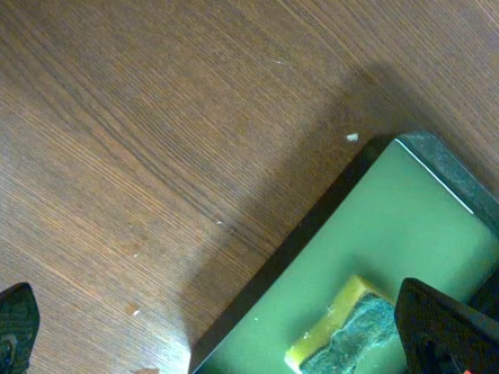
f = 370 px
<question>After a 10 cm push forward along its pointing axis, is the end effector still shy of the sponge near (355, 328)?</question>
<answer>Yes.</answer>
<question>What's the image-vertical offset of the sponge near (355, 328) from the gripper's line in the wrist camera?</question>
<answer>17.0 cm down.</answer>
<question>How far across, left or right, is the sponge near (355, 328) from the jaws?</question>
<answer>11.0 cm right.</answer>
